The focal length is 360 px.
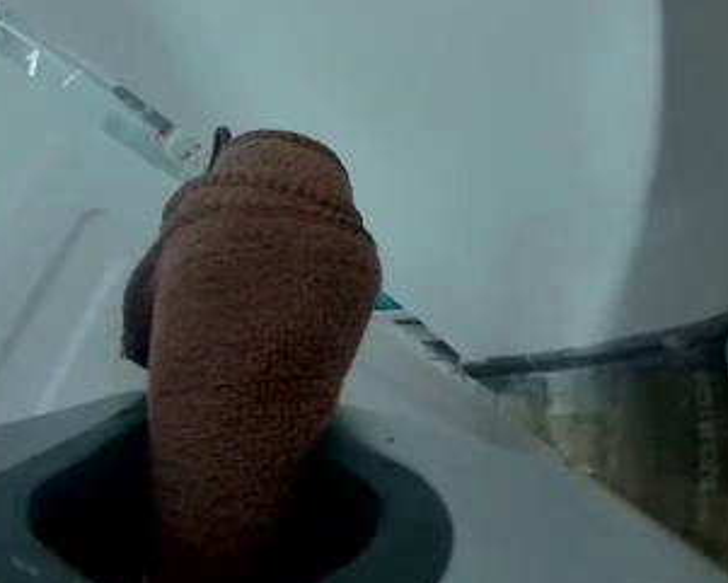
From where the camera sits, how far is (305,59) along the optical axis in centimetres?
22.8

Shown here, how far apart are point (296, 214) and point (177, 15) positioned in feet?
0.776

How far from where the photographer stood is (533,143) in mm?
284

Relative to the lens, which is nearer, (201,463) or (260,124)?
(201,463)

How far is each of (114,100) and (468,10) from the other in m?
3.150

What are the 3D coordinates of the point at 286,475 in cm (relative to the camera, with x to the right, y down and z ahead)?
(-1.4, 4.0, 7.6)

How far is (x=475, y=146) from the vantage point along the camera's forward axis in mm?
292

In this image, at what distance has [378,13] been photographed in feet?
0.651

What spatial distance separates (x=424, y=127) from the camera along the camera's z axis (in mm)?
278

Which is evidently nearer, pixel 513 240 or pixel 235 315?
pixel 235 315

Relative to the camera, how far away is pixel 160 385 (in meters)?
0.072

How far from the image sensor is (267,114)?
27.5 centimetres

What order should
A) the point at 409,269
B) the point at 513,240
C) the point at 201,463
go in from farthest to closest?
1. the point at 409,269
2. the point at 513,240
3. the point at 201,463

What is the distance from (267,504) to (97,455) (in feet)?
0.121

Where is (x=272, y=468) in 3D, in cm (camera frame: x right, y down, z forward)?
(-1.7, 3.7, 7.4)

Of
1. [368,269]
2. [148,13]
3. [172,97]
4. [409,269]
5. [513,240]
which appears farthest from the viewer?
[409,269]

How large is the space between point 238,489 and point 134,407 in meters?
0.032

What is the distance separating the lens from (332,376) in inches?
3.26

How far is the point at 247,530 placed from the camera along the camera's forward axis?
2.89 inches

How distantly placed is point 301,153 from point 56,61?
3446 millimetres

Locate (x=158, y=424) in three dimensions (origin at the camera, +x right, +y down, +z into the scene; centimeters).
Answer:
(-4.3, 3.2, 7.3)

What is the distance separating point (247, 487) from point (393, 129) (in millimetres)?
274

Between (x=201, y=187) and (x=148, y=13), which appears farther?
(x=148, y=13)
